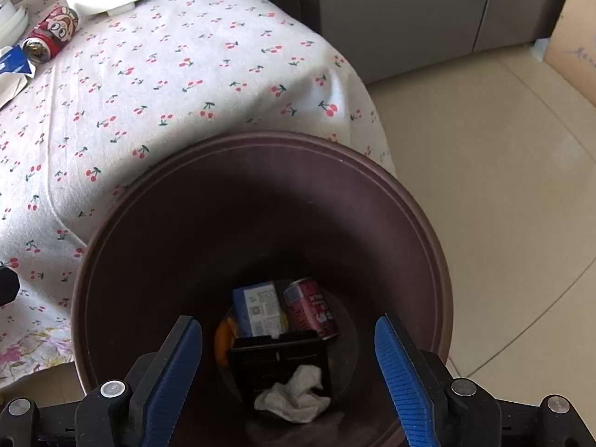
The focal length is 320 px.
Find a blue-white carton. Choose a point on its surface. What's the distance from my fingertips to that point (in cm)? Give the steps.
Where the fingertips would meet: pixel (292, 311), depth ≈ 12.9 cm
Blue-white carton: pixel (260, 309), depth ≈ 38.2 cm
Ahead = object depth − fingertip depth = 38.2 − 12.9 = 25.3 cm
Right of the fingertips ≈ -3.7 cm
Down from the fingertips ≈ 6.9 cm
Straight-line distance = √(ahead² + right² + down²) = √(25.3² + (-3.7)² + 6.9²) = 26.5 cm
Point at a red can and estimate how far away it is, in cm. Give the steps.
Location: (311, 309)
Opposite edges: (291, 319), (326, 303)
Size in the image = √((326 − 291)² + (319 − 303)²) = 38 px
True size ≈ 4.7 cm
Distance from the camera = focal length × true size / size in the image = 320 × 4.7 / 38 = 39.6 cm
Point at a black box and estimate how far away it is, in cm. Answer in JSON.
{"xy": [276, 354], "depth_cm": 32.9}
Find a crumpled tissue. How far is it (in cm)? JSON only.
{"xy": [294, 397], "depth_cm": 31.8}
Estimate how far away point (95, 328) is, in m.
0.196
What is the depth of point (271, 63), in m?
0.233
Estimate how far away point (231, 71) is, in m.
0.232
